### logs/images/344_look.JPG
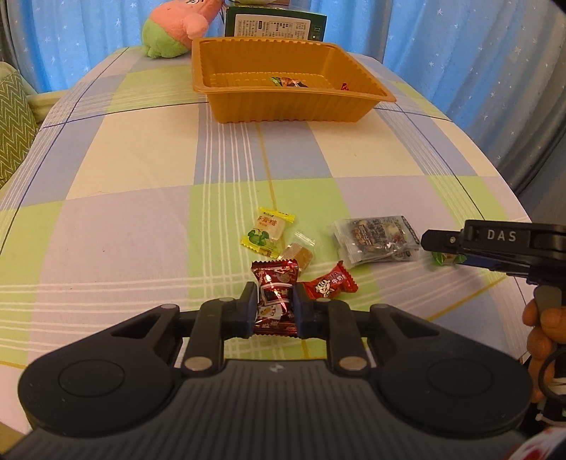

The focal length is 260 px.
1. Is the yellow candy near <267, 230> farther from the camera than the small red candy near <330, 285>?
yes
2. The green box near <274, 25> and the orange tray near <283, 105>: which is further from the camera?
The green box is the farther one.
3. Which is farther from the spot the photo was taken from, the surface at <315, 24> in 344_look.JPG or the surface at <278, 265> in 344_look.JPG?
The surface at <315, 24> in 344_look.JPG, by depth.
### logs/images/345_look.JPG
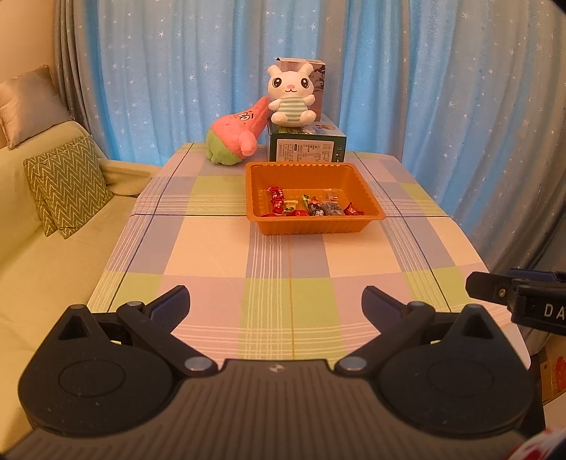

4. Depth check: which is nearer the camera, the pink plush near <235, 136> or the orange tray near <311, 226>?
The nearer one is the orange tray.
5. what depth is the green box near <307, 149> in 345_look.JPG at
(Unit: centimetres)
That's 66.3 centimeters.
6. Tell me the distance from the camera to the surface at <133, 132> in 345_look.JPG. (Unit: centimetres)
Estimated at 117.6 centimeters.
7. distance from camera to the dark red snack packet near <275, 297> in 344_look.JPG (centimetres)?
About 14.5 centimeters from the camera.
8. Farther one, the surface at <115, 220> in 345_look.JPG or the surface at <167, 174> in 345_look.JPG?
The surface at <115, 220> in 345_look.JPG is further away.
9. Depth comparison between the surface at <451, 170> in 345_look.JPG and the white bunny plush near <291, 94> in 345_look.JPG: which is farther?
the surface at <451, 170> in 345_look.JPG
